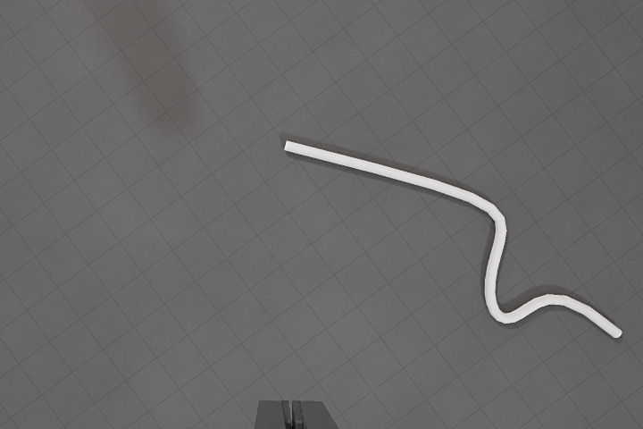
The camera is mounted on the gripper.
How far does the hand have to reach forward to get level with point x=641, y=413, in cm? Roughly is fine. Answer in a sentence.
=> The approach-axis offset between the TCP and point x=641, y=413 is 8 centimetres.
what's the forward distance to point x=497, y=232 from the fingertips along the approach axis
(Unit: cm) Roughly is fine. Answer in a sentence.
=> Projected onto the approach axis, the distance from the fingertips to point x=497, y=232 comes to 8 centimetres.
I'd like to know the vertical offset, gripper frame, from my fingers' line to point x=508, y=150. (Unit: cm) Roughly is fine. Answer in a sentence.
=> The up/down move of the end effector in its own frame that lines it up with point x=508, y=150 is 10 centimetres up.
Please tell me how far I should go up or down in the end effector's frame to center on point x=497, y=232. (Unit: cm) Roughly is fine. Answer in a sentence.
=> In the end effector frame, the vertical misalignment between the approach axis and point x=497, y=232 is 6 centimetres up.
